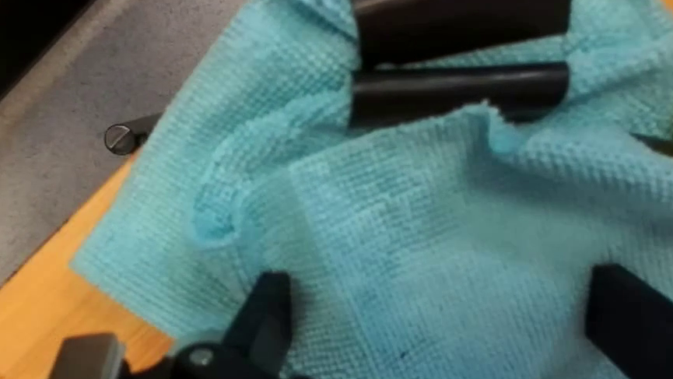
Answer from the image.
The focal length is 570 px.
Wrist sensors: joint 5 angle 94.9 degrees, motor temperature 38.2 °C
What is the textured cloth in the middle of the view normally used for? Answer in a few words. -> Wiping or drying things
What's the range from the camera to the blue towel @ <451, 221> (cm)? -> 14.9
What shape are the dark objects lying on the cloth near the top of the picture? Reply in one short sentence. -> They are long and rounded, like rods or handles.
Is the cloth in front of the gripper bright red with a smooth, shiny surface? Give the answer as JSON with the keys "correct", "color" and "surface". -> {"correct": false, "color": "light blue", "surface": "textured and matte"}
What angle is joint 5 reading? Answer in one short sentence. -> Joint 5 is reading 94.9 degrees.
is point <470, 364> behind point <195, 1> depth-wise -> nope
